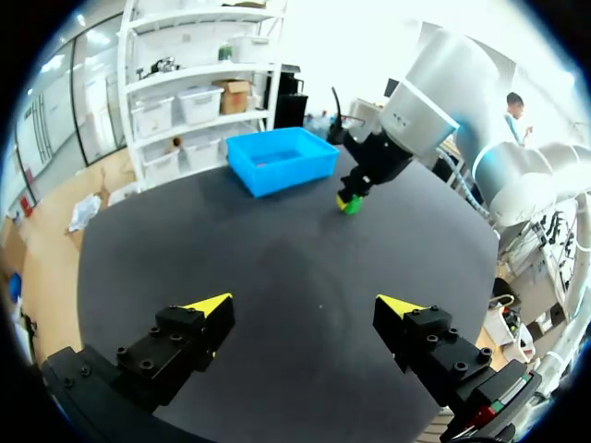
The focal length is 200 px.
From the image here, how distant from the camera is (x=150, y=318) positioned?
17.9 centimetres

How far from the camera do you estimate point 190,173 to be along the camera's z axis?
133.0 centimetres

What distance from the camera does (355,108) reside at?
236.4 cm

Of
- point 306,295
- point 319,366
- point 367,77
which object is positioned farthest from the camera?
point 367,77

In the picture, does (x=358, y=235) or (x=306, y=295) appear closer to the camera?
(x=306, y=295)

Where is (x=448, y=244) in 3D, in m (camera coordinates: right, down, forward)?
(0.371, 0.047, 0.400)

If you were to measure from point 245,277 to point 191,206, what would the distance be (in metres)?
0.19

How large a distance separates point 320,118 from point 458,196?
183.2 centimetres

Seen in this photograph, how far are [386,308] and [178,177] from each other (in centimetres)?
165.1

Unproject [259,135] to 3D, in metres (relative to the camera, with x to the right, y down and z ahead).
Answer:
(-0.115, -0.233, 0.452)

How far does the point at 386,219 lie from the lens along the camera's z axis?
41.4cm

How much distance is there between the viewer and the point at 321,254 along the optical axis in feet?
1.04

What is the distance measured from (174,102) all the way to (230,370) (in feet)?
5.08

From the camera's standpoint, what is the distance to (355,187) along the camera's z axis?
324 mm

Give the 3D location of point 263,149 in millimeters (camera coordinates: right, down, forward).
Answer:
(-108, -206, 487)

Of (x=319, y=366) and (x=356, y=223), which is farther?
(x=356, y=223)

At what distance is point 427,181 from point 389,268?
510 mm

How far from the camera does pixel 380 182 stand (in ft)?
0.95

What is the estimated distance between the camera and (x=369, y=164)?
0.28 metres

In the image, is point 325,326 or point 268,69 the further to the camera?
point 268,69

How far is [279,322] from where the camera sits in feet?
0.75

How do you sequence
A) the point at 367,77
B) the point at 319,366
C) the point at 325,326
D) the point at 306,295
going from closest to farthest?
the point at 319,366
the point at 325,326
the point at 306,295
the point at 367,77

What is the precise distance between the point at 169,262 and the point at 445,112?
1.418ft
